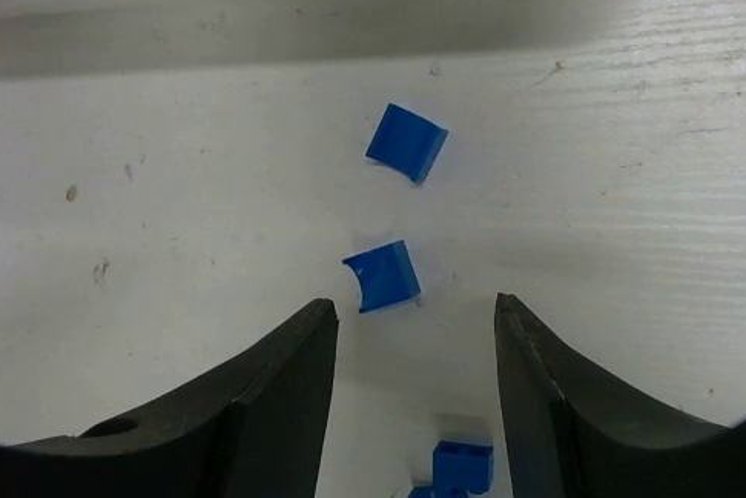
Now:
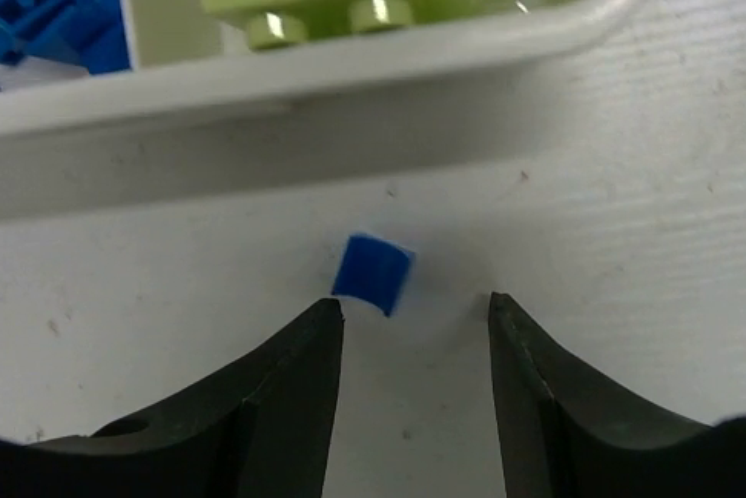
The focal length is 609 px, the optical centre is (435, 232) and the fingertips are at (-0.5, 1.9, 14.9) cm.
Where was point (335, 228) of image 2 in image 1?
[377, 100]
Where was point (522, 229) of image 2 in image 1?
[552, 116]
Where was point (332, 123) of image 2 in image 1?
[388, 3]
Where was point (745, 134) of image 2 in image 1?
out of view
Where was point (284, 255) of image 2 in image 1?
[329, 121]
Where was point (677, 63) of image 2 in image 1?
out of view
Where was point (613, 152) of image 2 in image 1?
[648, 50]
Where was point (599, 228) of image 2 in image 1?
[626, 122]
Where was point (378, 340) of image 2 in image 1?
[403, 207]
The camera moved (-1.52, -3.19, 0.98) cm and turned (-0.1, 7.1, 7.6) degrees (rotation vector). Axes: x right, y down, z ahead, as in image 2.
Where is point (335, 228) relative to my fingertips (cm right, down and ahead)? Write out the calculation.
In image 1: (377, 100)
Lens distortion: small
With the camera's turn undone = (377, 100) rotated by (0.1, -7.1, -7.6) degrees = (282, 110)
Disparity in y = 110 − 228 = -118 px
Pixels from centre = 110 − 232 = -122 px
Depth = (focal length × move down − pixels from centre × move ahead) / disparity = (609 × (-3.19) − (-122) × 0.98) / (-118) = (-1942.71 − (-119.56)) / (-118) = -1823.15 / (-118) = 15.5 cm
Right of the camera = (x − centre x) × depth / focal length = (335 − 435) × 15.5 / 609 = -2.5 cm
Down from the camera = (y − centre y) × depth / focal length = (228 − 232) × 15.5 / 609 = -0.1 cm
From the fingertips = (right, down, depth) − fingertips = (-2.5, -0.1, 15.5) − (-0.5, 1.9, 14.9) = (-2.0, -2.0, 0.6) cm
Would the fingertips close on that exact spot? no
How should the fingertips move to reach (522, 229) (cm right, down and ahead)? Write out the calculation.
In image 1: (552, 116)
Lens distortion: small
With the camera's turn undone = (552, 116) rotated by (0.1, -7.1, -7.6) degrees = (459, 107)
Disparity in y = 107 − 229 = -122 px
Pixels from centre = 107 − 232 = -125 px
Depth = (focal length × move down − pixels from centre × move ahead) / disparity = (609 × (-3.19) − (-125) × 0.98) / (-122) = (-1942.71 − (-122.5)) / (-122) = -1820.21 / (-122) = 14.9 cm
Right of the camera = (x − centre x) × depth / focal length = (522 − 435) × 14.9 / 609 = 2.1 cm
Down from the camera = (y − centre y) × depth / focal length = (229 − 232) × 14.9 / 609 = -0.1 cm
From the fingertips = (right, down, depth) − fingertips = (2.1, -0.1, 14.9) − (-0.5, 1.9, 14.9) = (2.6, -2.0, 0.0) cm
Would the fingertips close on that exact spot? maybe
